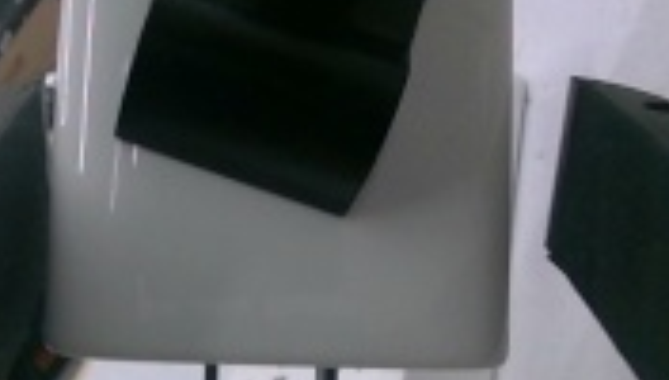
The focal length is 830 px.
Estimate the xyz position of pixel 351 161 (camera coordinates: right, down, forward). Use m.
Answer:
(0.001, -0.003, 0.085)

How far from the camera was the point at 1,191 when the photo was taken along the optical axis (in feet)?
0.253

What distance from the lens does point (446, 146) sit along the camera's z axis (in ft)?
0.307

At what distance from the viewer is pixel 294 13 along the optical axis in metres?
0.077

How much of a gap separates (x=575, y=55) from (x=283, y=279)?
0.209 meters

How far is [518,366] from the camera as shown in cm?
22.3

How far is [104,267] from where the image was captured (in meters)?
0.087

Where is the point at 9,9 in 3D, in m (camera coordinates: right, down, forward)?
(-0.708, -0.392, 1.703)

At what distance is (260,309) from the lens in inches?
3.69

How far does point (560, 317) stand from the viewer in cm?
22.1

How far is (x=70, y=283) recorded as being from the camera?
84 millimetres

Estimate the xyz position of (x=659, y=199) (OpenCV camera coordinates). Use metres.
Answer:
(0.033, 0.001, 0.089)

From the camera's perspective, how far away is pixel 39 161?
0.086 meters

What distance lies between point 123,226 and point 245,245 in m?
0.014
